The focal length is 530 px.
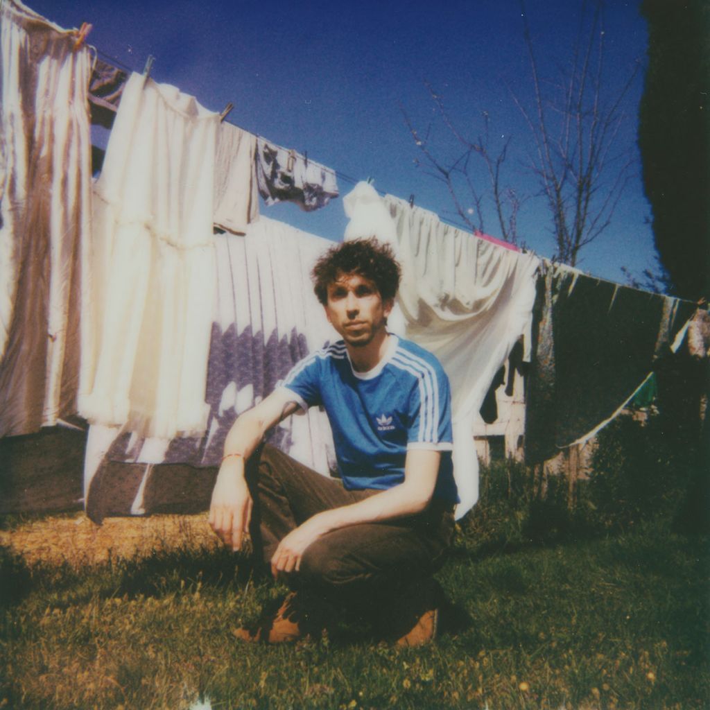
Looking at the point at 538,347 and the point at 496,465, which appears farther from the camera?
the point at 496,465

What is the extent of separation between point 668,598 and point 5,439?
2987mm

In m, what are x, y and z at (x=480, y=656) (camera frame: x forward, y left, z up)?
(1.82, -0.43, -1.03)

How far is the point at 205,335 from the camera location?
8.36 feet

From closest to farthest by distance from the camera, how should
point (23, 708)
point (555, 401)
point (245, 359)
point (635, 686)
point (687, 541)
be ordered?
1. point (23, 708)
2. point (635, 686)
3. point (245, 359)
4. point (687, 541)
5. point (555, 401)

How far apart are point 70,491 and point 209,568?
0.82 meters

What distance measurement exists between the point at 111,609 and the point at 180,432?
2.48 ft

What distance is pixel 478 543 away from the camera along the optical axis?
361 cm

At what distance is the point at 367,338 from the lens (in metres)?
2.00

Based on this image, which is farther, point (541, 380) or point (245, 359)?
point (541, 380)

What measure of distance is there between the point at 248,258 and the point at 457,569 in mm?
2075

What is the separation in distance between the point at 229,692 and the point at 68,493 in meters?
1.21

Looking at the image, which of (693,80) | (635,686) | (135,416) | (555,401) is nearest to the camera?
(635,686)

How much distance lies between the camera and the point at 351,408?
2053 mm

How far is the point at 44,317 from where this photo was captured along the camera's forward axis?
2.04 m

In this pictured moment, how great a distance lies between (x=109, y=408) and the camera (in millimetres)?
2166

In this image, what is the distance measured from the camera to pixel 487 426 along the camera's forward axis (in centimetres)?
641

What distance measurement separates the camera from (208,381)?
2.65 m

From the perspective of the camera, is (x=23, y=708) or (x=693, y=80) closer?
(x=23, y=708)

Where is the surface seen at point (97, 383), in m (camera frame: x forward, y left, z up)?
(2.17, 1.05, -0.12)

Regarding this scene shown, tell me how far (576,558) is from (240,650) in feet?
7.74

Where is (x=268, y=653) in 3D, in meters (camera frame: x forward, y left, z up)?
(1.78, 0.29, -1.00)

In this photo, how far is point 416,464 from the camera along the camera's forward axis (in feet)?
5.82
